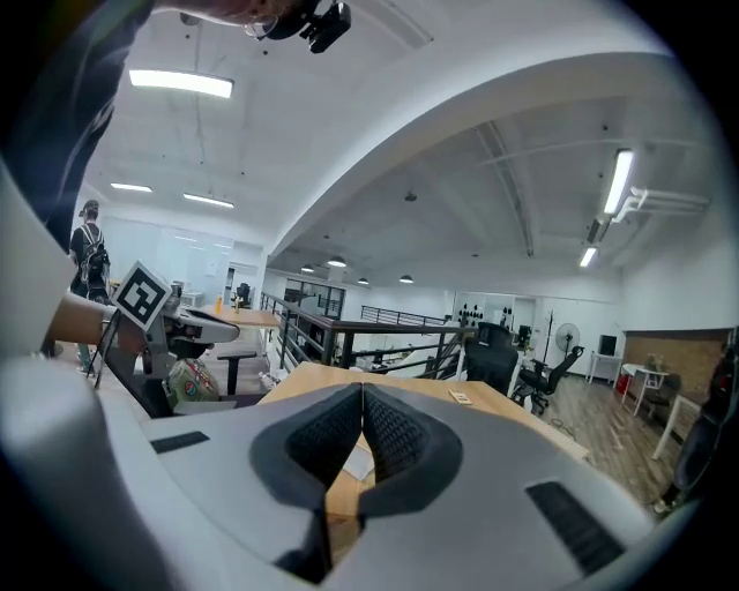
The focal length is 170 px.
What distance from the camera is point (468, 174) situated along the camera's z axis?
89.64 inches

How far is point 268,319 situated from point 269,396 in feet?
5.606

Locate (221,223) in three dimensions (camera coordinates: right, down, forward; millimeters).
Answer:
(-3831, -1970, 3631)

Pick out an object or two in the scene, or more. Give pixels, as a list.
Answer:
- case (358,462)

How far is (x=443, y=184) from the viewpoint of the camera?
2.650 m

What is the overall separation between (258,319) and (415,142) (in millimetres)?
2308

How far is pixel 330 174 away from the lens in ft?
5.126

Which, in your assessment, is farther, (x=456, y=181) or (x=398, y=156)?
(x=456, y=181)

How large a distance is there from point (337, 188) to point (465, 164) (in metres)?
2.197

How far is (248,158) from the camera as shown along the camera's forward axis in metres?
2.491

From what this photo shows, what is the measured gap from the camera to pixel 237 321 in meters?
1.612

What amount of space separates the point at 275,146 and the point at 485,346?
160.42 inches

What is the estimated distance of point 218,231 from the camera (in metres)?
3.641

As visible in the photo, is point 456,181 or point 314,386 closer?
point 314,386

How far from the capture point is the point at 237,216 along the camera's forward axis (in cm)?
382.4

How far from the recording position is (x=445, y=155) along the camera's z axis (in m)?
2.039

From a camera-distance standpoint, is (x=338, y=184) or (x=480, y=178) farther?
(x=480, y=178)

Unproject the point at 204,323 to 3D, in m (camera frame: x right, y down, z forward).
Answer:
(-0.238, 0.039, 0.202)
